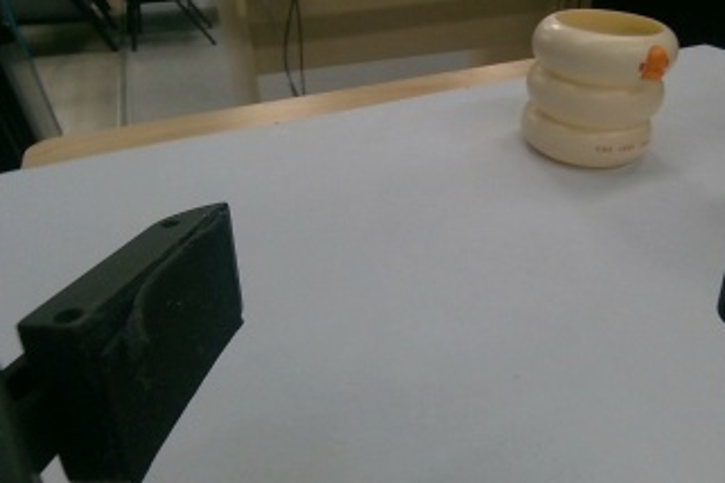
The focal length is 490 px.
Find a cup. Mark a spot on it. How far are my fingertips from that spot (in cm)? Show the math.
Where the fingertips would meet: pixel (470, 221), depth ≈ 11.2 cm
Cup: pixel (604, 50), depth ≈ 32.6 cm
Ahead = object depth − fingertip depth = 32.6 − 11.2 = 21.4 cm
Right of the fingertips ≈ 10.8 cm
Down from the fingertips ≈ -11.0 cm
Straight-line distance = √(ahead² + right² + down²) = √(21.4² + 10.8² + (-11.0)²) = 26.4 cm
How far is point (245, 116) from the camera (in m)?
0.49
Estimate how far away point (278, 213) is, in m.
0.32
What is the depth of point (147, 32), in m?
3.16
